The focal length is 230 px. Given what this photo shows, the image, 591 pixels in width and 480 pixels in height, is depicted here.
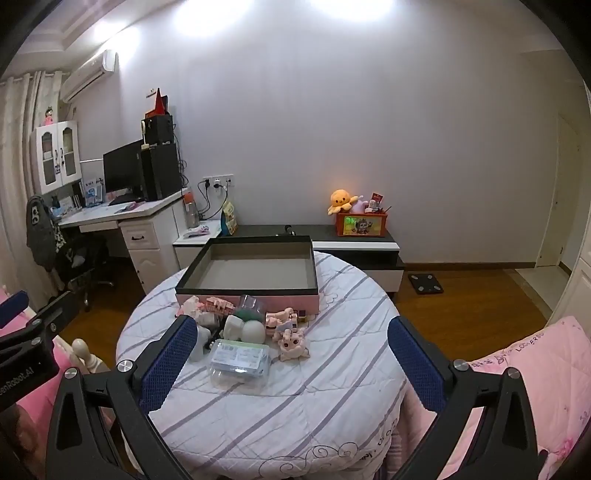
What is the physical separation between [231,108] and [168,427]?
1651 mm

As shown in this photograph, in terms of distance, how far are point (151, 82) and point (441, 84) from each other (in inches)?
87.25

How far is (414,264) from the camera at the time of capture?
5.632ft

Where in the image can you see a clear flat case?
(240, 360)

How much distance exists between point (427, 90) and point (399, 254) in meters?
1.33

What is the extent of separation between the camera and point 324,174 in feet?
4.84

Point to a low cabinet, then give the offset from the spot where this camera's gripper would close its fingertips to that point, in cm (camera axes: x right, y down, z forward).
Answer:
(354,243), offset (38.5, -9.4, 122.0)

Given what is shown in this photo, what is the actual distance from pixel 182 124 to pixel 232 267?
1.41 m

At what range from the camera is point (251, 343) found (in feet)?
1.05

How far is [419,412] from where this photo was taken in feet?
0.69

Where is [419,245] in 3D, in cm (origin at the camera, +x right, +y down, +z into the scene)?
(104.3, -6.2, 164.6)

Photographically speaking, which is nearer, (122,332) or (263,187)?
(122,332)

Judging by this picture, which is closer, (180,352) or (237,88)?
(180,352)

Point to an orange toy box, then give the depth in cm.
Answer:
(360, 223), 139.4 cm

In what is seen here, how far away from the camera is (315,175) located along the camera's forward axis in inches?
58.26

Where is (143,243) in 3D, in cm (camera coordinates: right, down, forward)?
(-92.2, -6.2, 121.0)

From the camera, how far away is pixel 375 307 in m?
0.41

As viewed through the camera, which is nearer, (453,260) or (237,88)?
(237,88)

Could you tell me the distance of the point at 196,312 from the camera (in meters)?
0.34

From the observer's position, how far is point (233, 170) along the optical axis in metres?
1.50
